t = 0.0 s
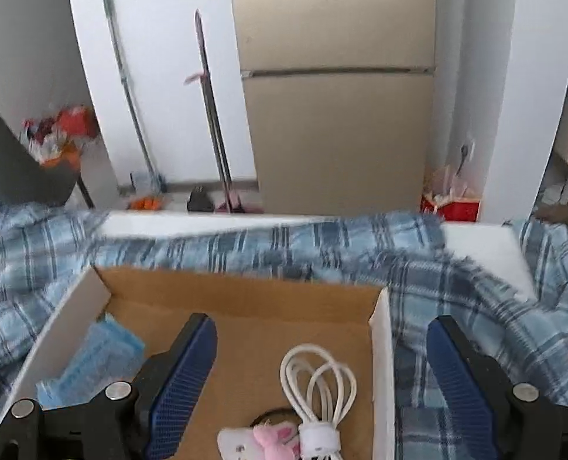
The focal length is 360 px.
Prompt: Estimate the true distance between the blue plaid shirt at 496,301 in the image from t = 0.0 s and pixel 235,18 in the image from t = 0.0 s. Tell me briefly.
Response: Approximately 0.889 meters.

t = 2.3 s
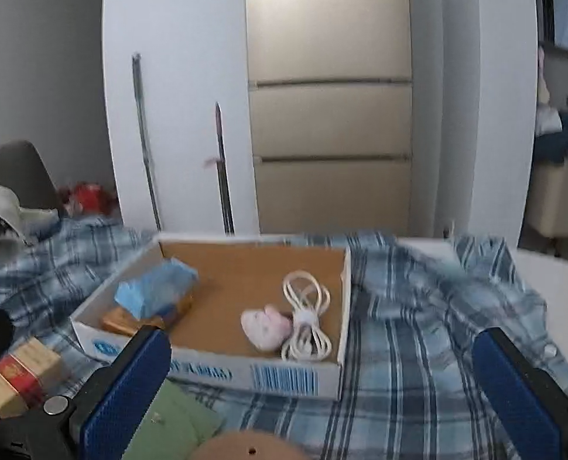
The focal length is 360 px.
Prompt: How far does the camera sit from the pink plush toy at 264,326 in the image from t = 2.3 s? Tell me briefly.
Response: Depth: 0.300 meters.

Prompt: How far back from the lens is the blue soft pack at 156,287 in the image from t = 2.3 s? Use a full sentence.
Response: The camera is 0.326 meters from the blue soft pack at 156,287 in the image from t = 2.3 s.

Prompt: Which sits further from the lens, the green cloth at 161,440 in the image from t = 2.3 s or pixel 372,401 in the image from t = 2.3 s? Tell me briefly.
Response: Pixel 372,401 in the image from t = 2.3 s is farther.

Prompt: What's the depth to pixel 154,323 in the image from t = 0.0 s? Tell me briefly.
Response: That's 0.272 meters.

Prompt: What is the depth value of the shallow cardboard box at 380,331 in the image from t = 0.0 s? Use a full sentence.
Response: The shallow cardboard box at 380,331 in the image from t = 0.0 s sits about 0.216 meters away.

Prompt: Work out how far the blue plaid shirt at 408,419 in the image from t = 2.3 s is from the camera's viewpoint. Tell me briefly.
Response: Approximately 0.220 meters.

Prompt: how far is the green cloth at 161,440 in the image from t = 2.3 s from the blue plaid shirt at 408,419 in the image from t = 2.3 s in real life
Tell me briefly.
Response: Roughly 0.169 meters in a straight line.

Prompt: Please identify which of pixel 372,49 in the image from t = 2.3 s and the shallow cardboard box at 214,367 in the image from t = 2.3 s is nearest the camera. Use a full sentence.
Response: Pretty sure it's the shallow cardboard box at 214,367 in the image from t = 2.3 s.

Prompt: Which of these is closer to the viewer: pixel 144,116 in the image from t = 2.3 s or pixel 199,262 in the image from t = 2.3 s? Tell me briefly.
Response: That's pixel 199,262 in the image from t = 2.3 s.

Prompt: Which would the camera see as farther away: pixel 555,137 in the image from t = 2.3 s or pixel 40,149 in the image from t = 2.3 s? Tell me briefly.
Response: Pixel 40,149 in the image from t = 2.3 s, I'd say.

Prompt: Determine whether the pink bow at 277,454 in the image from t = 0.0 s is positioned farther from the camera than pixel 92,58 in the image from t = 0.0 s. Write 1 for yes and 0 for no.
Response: 0

